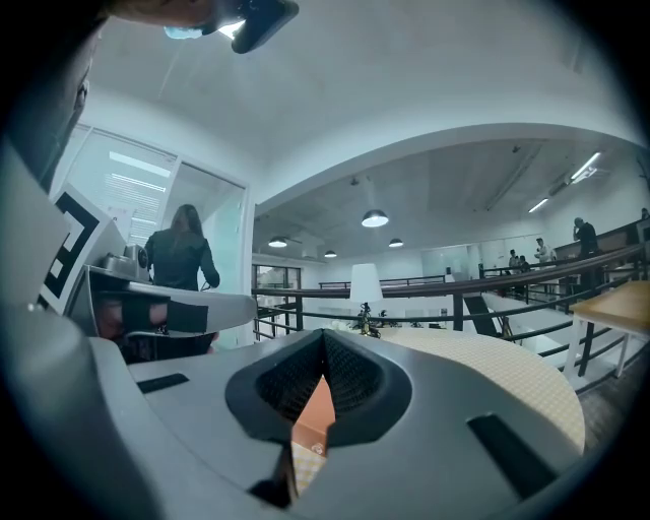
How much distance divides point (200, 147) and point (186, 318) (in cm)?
227.6

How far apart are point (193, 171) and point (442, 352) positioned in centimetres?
247.0

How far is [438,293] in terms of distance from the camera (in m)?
0.830

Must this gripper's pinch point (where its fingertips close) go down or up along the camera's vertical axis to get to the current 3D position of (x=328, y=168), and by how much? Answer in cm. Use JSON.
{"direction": "up", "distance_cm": 91.6}

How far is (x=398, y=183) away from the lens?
3172mm

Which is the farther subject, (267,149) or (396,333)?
(267,149)

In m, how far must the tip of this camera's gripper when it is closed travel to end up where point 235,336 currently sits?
2.023

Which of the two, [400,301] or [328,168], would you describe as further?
[400,301]

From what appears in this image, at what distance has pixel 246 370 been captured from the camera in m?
0.055

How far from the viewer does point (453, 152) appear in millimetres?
2138

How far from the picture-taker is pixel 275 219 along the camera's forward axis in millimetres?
4588

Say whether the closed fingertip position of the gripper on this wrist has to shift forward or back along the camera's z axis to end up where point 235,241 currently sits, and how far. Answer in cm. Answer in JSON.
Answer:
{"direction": "forward", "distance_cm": 165.9}

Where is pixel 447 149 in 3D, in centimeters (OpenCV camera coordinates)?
(235.1, -206.6, 210.9)

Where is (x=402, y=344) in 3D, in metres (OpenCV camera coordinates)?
(0.345, 0.386, 0.584)

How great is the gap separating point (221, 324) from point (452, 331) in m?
0.942

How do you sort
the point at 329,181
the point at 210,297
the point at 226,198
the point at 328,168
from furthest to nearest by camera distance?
the point at 226,198 > the point at 329,181 > the point at 328,168 > the point at 210,297

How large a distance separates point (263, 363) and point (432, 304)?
225.95 inches

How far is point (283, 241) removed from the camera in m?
4.051

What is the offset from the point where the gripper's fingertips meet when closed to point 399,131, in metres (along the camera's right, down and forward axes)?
(0.640, -1.118, 0.899)

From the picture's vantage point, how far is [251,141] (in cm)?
187.7

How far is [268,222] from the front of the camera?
454.2 centimetres

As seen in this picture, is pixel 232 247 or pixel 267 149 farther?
pixel 267 149

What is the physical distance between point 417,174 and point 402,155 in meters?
2.379

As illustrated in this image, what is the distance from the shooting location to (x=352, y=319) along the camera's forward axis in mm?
1164

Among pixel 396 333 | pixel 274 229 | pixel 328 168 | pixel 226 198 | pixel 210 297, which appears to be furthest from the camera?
pixel 274 229

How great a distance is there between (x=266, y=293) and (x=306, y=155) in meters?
1.665

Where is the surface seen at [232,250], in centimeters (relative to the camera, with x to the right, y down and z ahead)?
(-117.4, -9.1, 177.8)
